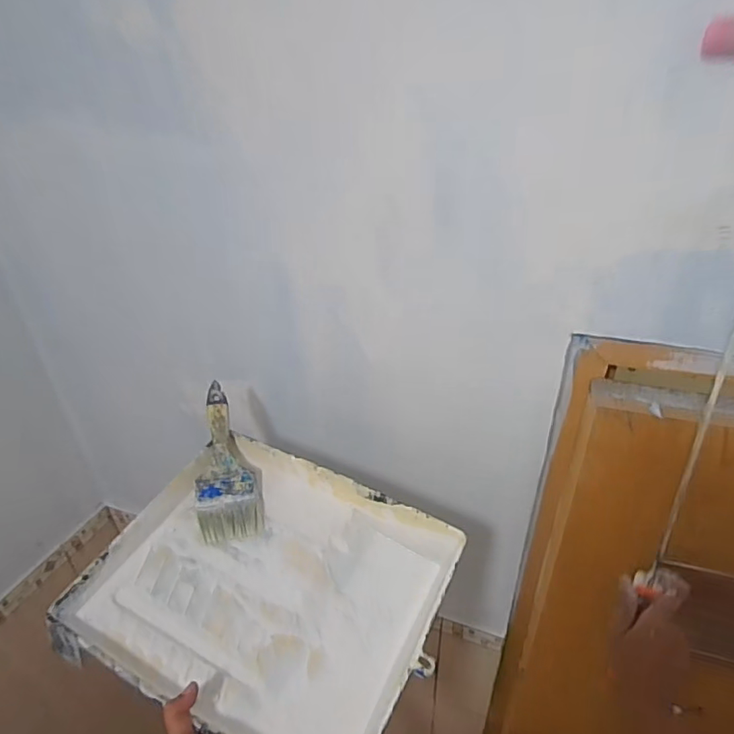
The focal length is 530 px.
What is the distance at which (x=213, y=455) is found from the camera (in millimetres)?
649

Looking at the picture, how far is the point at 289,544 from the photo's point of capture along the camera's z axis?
0.595 meters

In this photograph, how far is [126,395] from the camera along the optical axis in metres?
1.184

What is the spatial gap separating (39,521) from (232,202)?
0.802m

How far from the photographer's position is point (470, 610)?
39.73 inches

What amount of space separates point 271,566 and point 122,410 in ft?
2.506

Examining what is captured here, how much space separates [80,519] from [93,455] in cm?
15.2

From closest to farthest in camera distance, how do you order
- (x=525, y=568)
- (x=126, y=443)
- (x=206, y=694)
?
(x=206, y=694) → (x=525, y=568) → (x=126, y=443)

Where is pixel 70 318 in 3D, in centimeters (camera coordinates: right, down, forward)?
(-57.8, -8.1, 104.5)

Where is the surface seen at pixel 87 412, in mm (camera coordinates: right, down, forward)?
(-604, 110, 1131)

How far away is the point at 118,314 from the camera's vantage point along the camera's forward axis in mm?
1123

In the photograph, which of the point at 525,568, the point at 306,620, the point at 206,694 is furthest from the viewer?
the point at 525,568

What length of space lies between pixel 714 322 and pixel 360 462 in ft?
1.552

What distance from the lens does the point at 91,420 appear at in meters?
1.145

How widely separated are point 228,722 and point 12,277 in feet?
2.711

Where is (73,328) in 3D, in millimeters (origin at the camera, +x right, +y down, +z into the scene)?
(-580, -63, 1058)

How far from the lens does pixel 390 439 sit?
751 millimetres

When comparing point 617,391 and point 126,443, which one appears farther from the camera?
point 126,443

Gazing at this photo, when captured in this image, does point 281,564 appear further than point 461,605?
No

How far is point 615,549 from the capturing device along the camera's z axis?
2.331 ft

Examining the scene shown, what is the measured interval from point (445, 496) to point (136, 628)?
1.451 ft

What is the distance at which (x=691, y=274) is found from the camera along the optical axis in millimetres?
525

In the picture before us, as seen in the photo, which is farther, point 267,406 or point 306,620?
point 267,406
